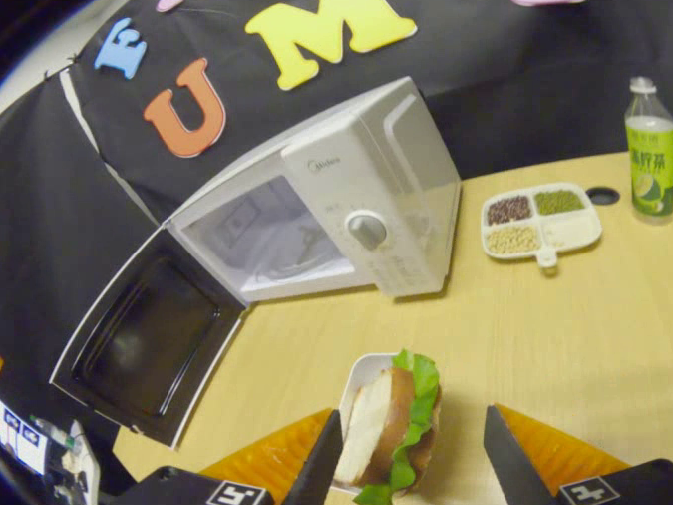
Is the point at [422, 416] further back in the scene than the green bottle at pixel [651, 161]? Reply YES or NO.
NO

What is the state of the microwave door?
The microwave door is open.

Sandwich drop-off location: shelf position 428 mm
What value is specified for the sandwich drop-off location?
The specified value is 428 mm.

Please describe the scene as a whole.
A white microwave stands on a light wooden table in front of a black backdrop decorated with colourful letters. A sandwich with lettuce rests in a white dish between the two gripper fingers. To the right are a divided tray of beans or grains and a bottle with a green label.

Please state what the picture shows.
The picture shows a gripper above a table holding a white microwave, a sandwich in a white dish, a sectioned tray and a bottle.

